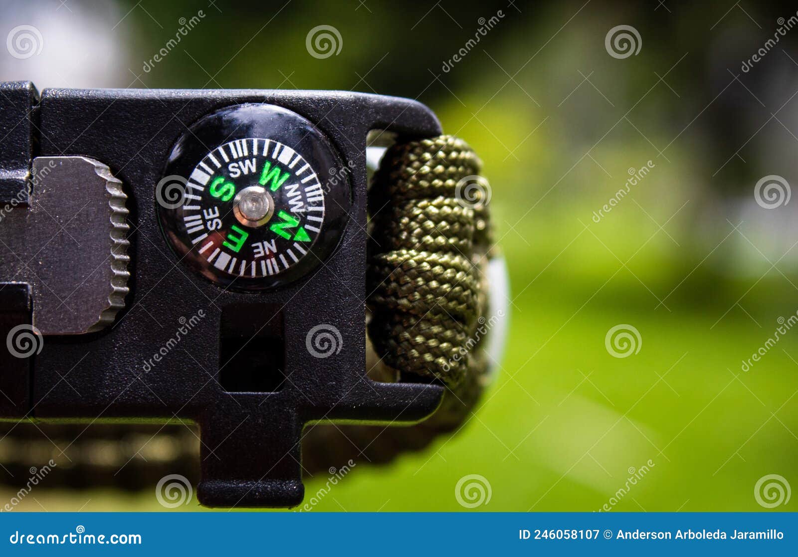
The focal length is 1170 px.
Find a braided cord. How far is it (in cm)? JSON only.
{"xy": [427, 258], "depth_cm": 10.6}
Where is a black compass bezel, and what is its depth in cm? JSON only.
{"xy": [275, 131], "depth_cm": 10.4}
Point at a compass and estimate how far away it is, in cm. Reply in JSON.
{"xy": [253, 196], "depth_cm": 10.1}
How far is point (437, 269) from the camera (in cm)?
10.6
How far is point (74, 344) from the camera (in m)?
0.106
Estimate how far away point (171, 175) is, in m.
0.104
